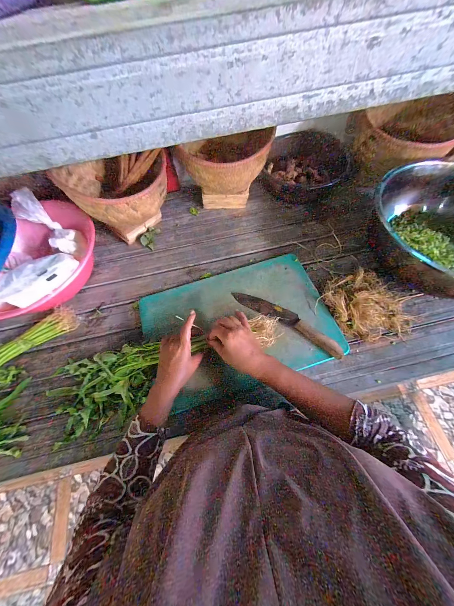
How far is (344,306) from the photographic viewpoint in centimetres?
51.8

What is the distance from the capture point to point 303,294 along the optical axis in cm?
55.7

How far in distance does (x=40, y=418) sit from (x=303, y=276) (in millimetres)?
686

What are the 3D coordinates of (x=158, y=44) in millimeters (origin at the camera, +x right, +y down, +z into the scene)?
(-48, -182, 155)

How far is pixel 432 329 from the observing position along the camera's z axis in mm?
515

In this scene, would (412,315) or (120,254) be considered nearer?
(412,315)

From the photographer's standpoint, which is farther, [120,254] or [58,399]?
[120,254]

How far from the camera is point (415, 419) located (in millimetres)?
1265

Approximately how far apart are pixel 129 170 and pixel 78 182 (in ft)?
0.559

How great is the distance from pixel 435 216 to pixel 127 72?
76.0 cm

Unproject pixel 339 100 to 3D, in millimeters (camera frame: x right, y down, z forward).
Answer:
(105, -189, 204)

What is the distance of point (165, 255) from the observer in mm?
658

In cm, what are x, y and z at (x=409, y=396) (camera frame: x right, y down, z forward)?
(109.6, 56.0, 131.8)

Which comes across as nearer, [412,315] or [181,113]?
[181,113]

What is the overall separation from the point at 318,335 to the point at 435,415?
143.7cm

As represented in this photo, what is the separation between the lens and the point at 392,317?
0.522 meters

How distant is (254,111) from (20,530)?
6.425ft

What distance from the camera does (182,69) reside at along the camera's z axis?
0.549ft

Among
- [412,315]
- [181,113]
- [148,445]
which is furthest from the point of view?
[412,315]

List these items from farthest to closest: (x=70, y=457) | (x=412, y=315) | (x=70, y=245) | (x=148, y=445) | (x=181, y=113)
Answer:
(x=70, y=245)
(x=412, y=315)
(x=70, y=457)
(x=148, y=445)
(x=181, y=113)

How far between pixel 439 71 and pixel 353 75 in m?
0.087

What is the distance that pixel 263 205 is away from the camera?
71.4 centimetres

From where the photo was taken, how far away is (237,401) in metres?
0.419
